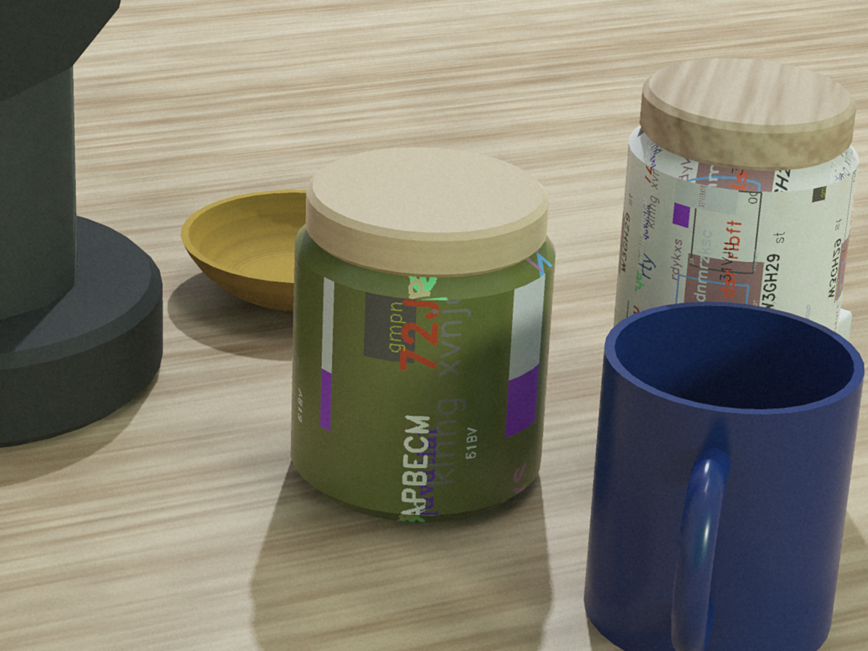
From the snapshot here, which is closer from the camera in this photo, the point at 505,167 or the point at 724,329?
the point at 724,329

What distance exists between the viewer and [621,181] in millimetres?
1043

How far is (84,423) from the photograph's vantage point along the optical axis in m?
0.804

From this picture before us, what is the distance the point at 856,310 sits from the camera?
3.043ft

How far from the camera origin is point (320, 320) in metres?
0.741

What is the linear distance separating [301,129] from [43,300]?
293 mm

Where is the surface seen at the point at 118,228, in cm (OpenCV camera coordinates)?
(-12.9, -4.0, 97.0)

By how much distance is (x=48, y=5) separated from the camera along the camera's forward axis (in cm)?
74.4

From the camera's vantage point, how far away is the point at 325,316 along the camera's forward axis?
739 mm

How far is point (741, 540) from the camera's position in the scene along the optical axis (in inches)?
26.30

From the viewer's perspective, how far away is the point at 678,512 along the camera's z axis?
2.193ft

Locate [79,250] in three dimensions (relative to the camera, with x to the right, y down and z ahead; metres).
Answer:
(-0.129, -0.027, 0.860)

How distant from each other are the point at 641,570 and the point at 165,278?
308 mm

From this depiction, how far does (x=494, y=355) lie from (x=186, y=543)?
11.3cm

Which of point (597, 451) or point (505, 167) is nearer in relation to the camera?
point (597, 451)

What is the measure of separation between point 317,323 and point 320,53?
1.525 ft

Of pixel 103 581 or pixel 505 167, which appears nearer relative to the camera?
pixel 103 581

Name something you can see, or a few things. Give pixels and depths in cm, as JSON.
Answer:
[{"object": "mug", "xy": [720, 479], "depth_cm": 64.2}]
